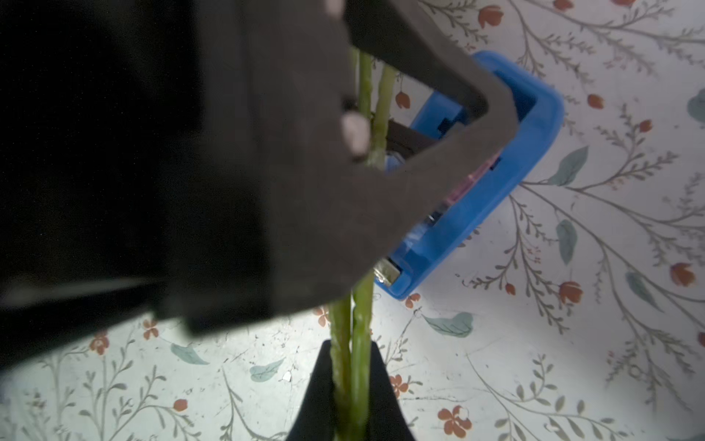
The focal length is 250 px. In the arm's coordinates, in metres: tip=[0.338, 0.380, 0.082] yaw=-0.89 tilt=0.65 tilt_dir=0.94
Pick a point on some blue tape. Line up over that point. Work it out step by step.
Blue tape: pixel (495, 183)
Where the gripper would land: (351, 356)
Gap right in the picture ≈ 0.061 m
Gap up in the picture ≈ 0.064 m
Picture right, in the arm's axes = (cos(yaw), sin(yaw)) = (cos(-0.89), sin(-0.89)) = (0.629, -0.777)
Picture up, in the arm's axes = (-sin(yaw), cos(yaw)) = (0.777, 0.629)
Move = gap right · picture right + gap up · picture up = 0.061 · (0.629, -0.777) + 0.064 · (0.777, 0.629) = (0.088, -0.007) m
Goal = tip + move = (0.338, 0.380) + (0.088, -0.007) = (0.426, 0.373) m
Distance to move = √(0.088² + (-0.007)²) = 0.088 m
Lined up before the move (within 0.02 m)? 0.088 ≥ 0.02, so no
